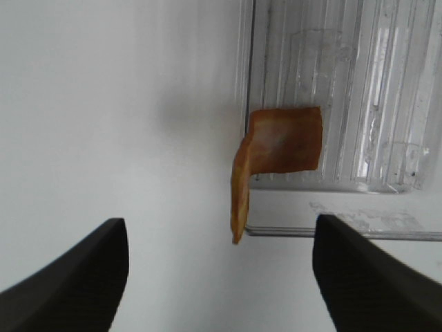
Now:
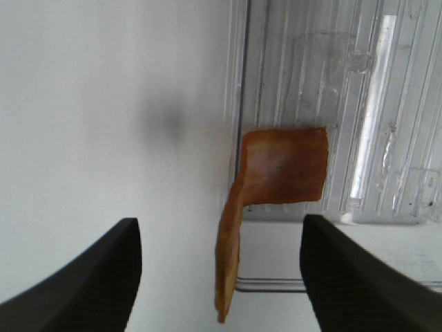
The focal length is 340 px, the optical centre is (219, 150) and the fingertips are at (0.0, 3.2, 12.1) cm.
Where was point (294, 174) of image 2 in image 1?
[294, 147]
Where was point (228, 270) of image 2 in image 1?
[241, 204]
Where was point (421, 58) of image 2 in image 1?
[397, 49]
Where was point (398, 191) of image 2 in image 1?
[384, 163]
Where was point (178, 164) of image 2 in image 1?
[196, 139]
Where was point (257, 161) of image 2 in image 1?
[262, 135]
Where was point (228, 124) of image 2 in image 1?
[238, 105]
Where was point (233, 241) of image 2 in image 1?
[244, 182]
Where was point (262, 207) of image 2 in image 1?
[268, 176]
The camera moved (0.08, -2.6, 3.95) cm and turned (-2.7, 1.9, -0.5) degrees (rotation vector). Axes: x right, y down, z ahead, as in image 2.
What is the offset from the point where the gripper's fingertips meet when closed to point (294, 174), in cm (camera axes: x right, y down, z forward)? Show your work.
Same point in image 1: (294, 147)
Lens distortion: small
Without the rotation = (294, 147) rotated by (2.7, -1.9, 0.5) degrees = (282, 132)
Shift in y = 132 - 174 = -42 px
Pixels from centre = 132 - 150 = -18 px
Depth = (focal length * move down - pixels from centre * move ahead) / shift = (340 * (-2.6) - (-18) * 3.95) / (-42) = (-884 - (-71.1)) / (-42) = -812.9 / (-42) = 19.4 cm
Right of the camera = (x - centre x) * depth / focal length = (294 - 219) * 19.4 / 340 = 4.3 cm
Down from the camera = (y - centre y) * depth / focal length = (174 - 150) * 19.4 / 340 = 1.4 cm
Offset = (right, down, depth) - fingertips = (4.3, 1.4, 19.4) - (0.0, 3.2, 12.1) = (4.3, -1.8, 7.3) cm
Is that point where the fingertips would close? no
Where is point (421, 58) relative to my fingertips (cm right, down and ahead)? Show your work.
Same point in image 1: (397, 49)
Lens distortion: small
Without the rotation = (397, 49) rotated by (2.7, -1.9, 0.5) degrees = (386, 35)
Shift in x = 386 - 421 = -35 px
Pixels from centre = 386 - 219 = 167 px
Depth = (focal length * move right - pixels from centre * move ahead) / shift = (340 * 0.08 - 167 * 3.95) / (-35) = (27.2 - 659.65) / (-35) = -632.45 / (-35) = 18.1 cm
Right of the camera: about 10.6 cm
Down from the camera: about -4.9 cm
Offset = (right, down, depth) - fingertips = (10.6, -4.9, 18.1) - (0.0, 3.2, 12.1) = (10.6, -8.1, 6.0) cm
Is that point where the fingertips would close? no
